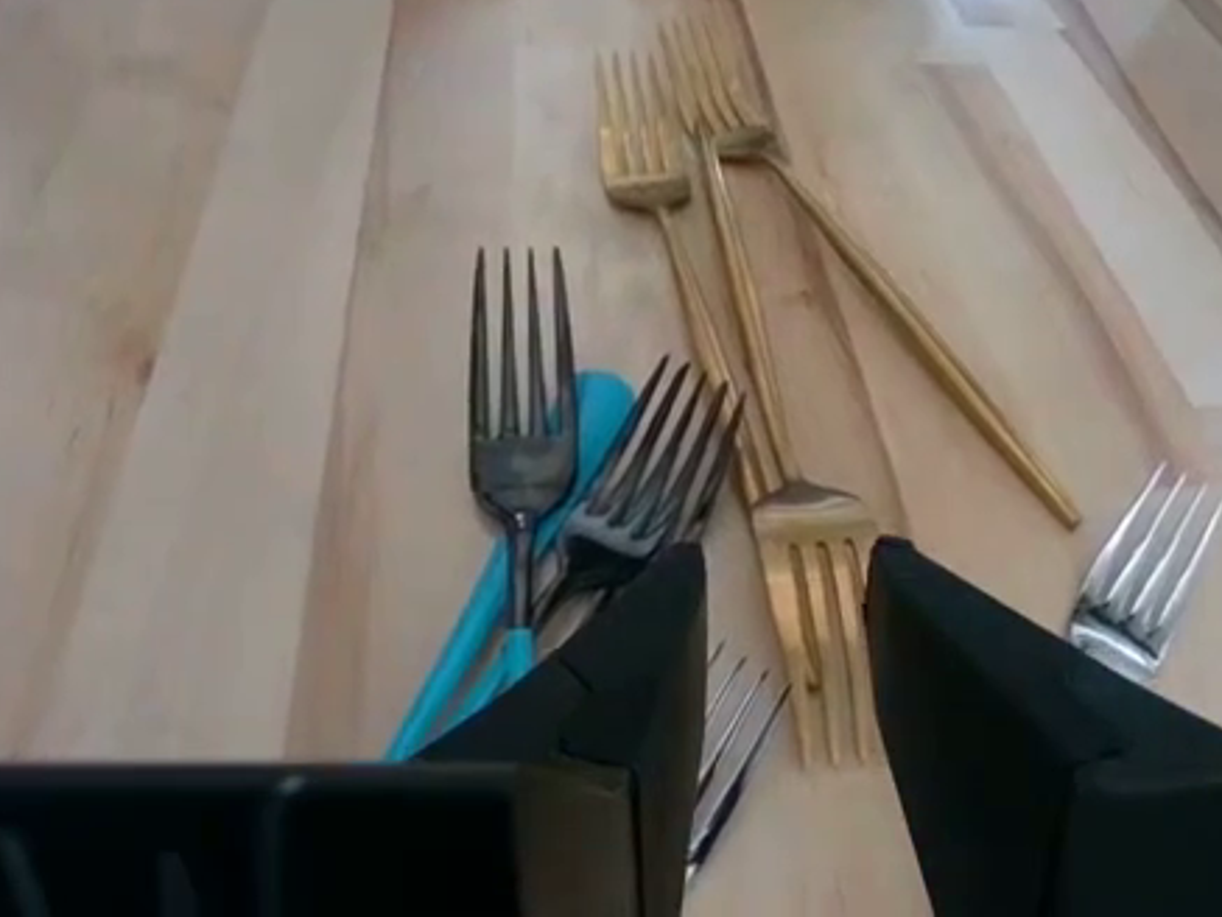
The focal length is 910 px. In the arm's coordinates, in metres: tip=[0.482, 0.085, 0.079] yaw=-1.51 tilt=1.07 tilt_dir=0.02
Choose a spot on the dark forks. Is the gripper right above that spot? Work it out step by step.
Dark forks: at (529, 429)
Where the gripper would land: (733, 807)
Offset right in the image ≈ -0.050 m
Offset up in the image ≈ 0.086 m
Image right, in the arm's axes = (cos(yaw), sin(yaw)) = (cos(-1.51), sin(-1.51)) = (0.061, -0.998)
Image up, in the arm's axes = (-sin(yaw), cos(yaw)) = (0.998, 0.061)
Move = offset right * image right + offset up * image up = -0.050 * (0.061, -0.998) + 0.086 * (0.998, 0.061) = (0.083, 0.055) m
Target = tip + move = (0.482, 0.085) + (0.083, 0.055) = (0.565, 0.140) m
Length of the move = sqrt(0.083^2 + 0.055^2) = 0.100 m
Lined up (within 0.02 m)? 0.100 >= 0.02, so no
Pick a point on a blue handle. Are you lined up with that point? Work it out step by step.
Blue handle: at (459, 647)
Where the gripper would land: (733, 807)
Offset right in the image ≈ -0.056 m
Offset up in the image ≈ 0.027 m
Image right, in the arm's axes = (cos(yaw), sin(yaw)) = (cos(-1.51), sin(-1.51)) = (0.061, -0.998)
Image up, in the arm's axes = (-sin(yaw), cos(yaw)) = (0.998, 0.061)
Move = offset right * image right + offset up * image up = -0.056 * (0.061, -0.998) + 0.027 * (0.998, 0.061) = (0.024, 0.058) m
Target = tip + move = (0.482, 0.085) + (0.024, 0.058) = (0.506, 0.143) m
Length of the move = sqrt(0.024^2 + 0.058^2) = 0.063 m
Lined up (within 0.02 m)? 0.063 >= 0.02, so no
